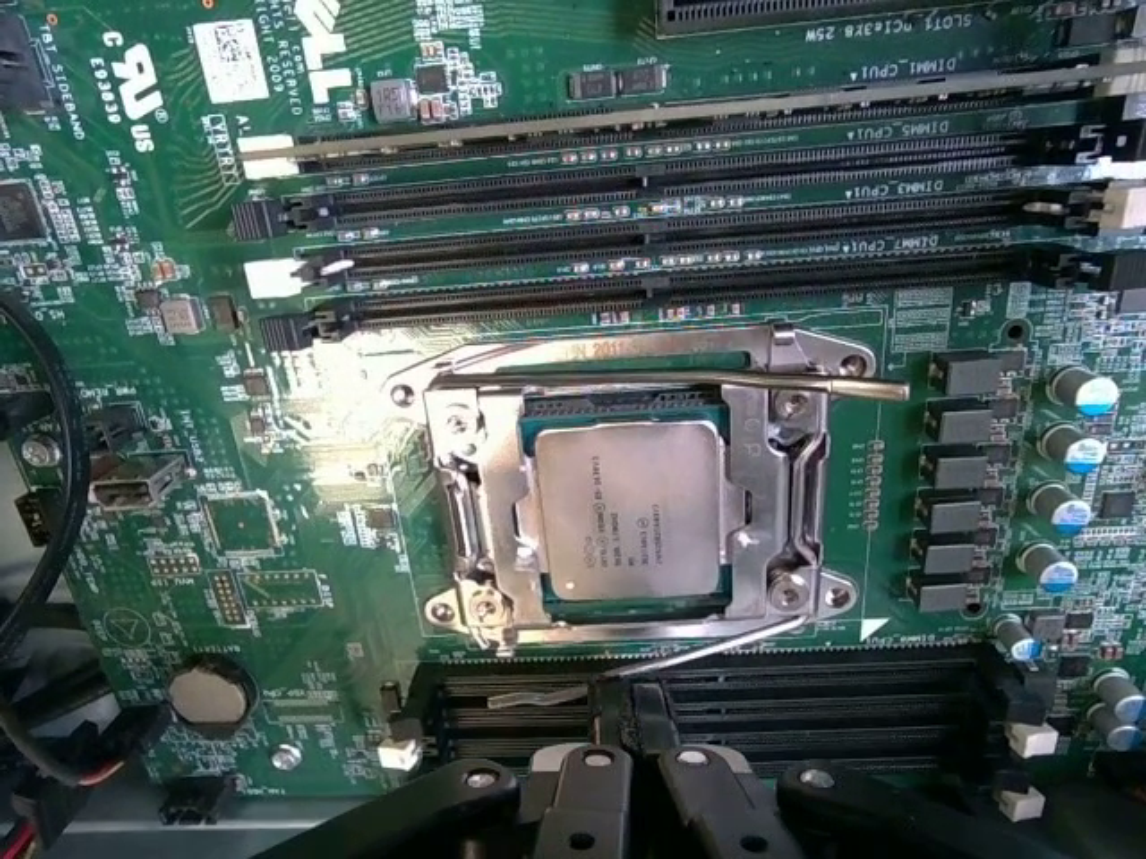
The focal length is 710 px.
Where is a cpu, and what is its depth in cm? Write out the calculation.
Position in the image: (631, 512)
Edges: (540, 515), (724, 509)
Size in pixels = sqrt((724 - 540)**2 + (515 - 509)**2) = 184 px
True size ~ 4.0 cm
Depth = focal length * true size / size in pixels = 710 * 4.0 / 184 = 15.4 cm
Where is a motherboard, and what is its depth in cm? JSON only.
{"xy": [106, 215], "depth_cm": 14.3}
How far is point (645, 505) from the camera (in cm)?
15.2
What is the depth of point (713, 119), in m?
0.129
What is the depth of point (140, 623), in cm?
18.3
